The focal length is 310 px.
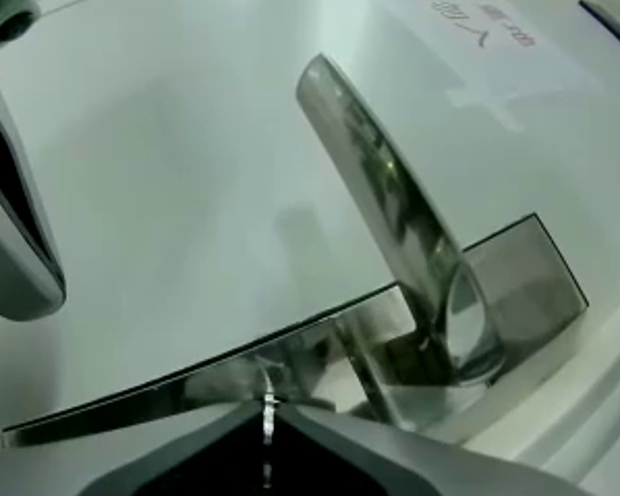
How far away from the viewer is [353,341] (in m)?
0.14

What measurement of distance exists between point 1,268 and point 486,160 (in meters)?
0.26

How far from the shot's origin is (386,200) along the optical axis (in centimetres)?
10.3

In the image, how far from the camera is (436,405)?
13.0cm

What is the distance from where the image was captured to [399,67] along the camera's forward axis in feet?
0.75

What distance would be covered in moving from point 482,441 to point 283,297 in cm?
11.6

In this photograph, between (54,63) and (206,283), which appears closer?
(206,283)

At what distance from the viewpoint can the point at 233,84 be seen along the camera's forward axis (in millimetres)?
205

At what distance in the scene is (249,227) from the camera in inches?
6.36

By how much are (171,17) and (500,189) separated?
317 millimetres

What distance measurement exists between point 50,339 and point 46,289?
0.05m

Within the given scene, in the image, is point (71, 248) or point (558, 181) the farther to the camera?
point (558, 181)

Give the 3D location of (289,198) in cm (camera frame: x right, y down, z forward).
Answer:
(-1.1, -2.8, 17.1)

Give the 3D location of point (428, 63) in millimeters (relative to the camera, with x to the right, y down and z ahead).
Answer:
(102, -156, 238)

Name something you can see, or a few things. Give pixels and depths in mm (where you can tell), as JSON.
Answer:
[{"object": "lever handle", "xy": [382, 171], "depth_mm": 103}, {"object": "lock plate", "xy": [144, 401], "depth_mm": 121}, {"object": "thin metal key", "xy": [268, 409]}]

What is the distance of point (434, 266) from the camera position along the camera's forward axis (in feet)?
0.32

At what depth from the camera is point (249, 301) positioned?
0.479 ft

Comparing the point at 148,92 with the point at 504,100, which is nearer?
the point at 148,92
